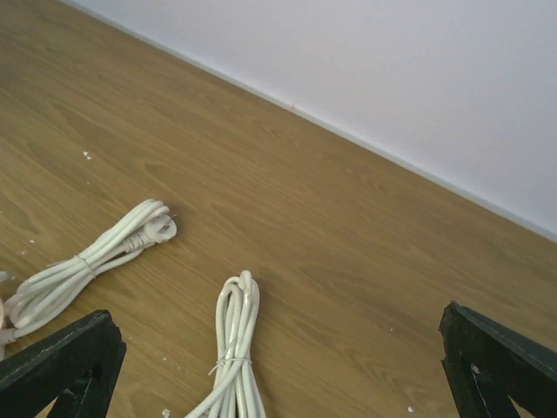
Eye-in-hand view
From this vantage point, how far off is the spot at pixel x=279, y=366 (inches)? Depth: 12.8 inches.
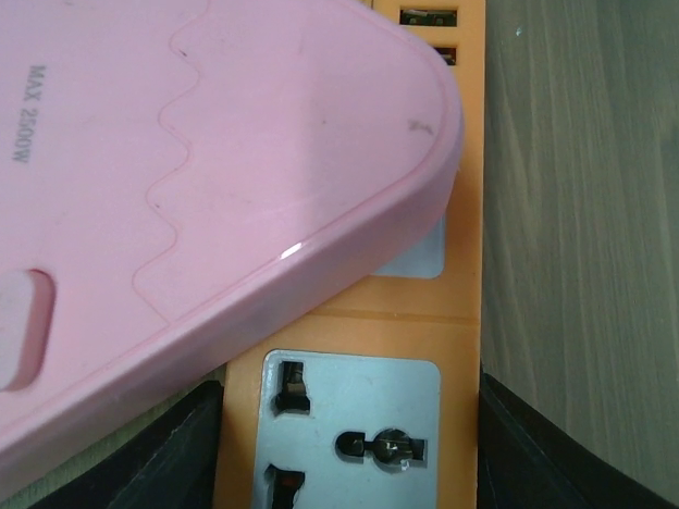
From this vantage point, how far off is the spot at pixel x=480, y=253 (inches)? Depth: 3.3 inches.
